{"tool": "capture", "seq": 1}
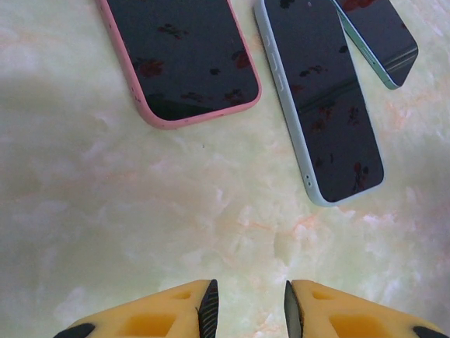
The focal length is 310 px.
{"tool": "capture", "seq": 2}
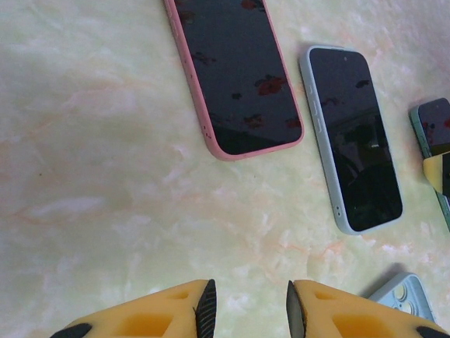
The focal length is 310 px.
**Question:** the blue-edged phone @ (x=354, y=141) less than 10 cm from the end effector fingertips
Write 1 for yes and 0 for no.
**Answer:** 0

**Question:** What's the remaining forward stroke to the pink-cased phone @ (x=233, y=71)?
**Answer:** approximately 13.7 cm

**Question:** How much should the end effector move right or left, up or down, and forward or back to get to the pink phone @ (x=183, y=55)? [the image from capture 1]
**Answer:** left: 3.8 cm, up: 5.1 cm and forward: 10.5 cm

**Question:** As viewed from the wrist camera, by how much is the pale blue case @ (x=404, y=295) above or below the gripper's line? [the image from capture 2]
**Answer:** down: 13.4 cm

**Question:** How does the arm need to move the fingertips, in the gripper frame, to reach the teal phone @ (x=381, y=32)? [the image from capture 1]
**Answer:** right: 11.1 cm, up: 5.5 cm and forward: 23.0 cm

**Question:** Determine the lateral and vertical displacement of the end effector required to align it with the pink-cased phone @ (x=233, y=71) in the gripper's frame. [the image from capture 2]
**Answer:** left: 1.4 cm and up: 3.7 cm

